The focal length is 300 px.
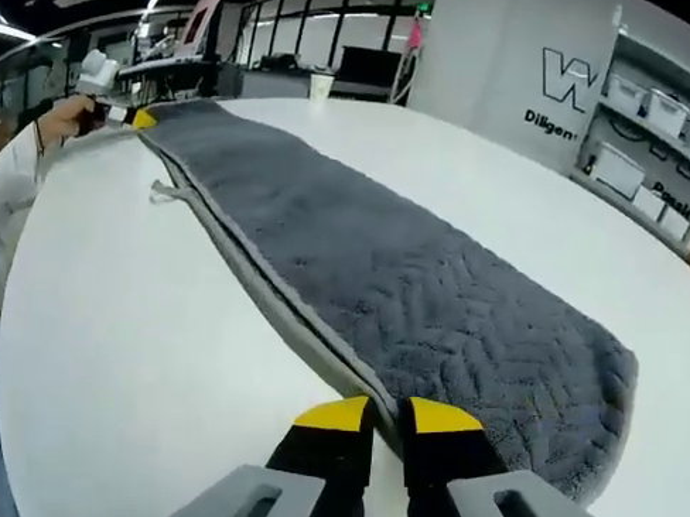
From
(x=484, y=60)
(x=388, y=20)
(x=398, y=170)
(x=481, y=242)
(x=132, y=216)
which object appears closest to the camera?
(x=132, y=216)

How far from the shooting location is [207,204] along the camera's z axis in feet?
0.755

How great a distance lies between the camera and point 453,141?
0.695 metres

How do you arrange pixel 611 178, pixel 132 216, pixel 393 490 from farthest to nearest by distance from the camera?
1. pixel 611 178
2. pixel 132 216
3. pixel 393 490

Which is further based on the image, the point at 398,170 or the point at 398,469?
the point at 398,170

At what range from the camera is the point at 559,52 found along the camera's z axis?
156.7 cm

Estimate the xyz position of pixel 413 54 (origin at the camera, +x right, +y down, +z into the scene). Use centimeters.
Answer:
(57.7, -190.4, 225.0)

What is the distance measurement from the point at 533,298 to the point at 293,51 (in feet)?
19.228

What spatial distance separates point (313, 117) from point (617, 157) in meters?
2.076

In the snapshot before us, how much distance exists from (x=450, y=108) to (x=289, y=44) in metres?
3.928

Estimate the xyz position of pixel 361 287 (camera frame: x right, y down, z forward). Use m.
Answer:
(0.009, 0.017, 0.174)

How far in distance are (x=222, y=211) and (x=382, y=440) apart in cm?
19.4

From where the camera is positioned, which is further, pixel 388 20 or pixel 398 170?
pixel 388 20

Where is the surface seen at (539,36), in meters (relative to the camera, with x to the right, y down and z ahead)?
(1.584, -1.951, 1.610)

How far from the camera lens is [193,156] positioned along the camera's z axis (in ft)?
0.960

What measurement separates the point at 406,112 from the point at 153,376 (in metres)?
1.145

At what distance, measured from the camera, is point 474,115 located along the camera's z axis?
7.573ft

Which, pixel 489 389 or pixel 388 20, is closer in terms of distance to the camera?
pixel 489 389

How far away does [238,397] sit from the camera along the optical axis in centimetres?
11.5

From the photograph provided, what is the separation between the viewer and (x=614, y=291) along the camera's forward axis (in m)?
0.237

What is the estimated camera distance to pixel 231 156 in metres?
0.287

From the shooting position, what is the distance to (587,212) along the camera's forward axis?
0.484m

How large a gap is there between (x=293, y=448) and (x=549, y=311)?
0.189m
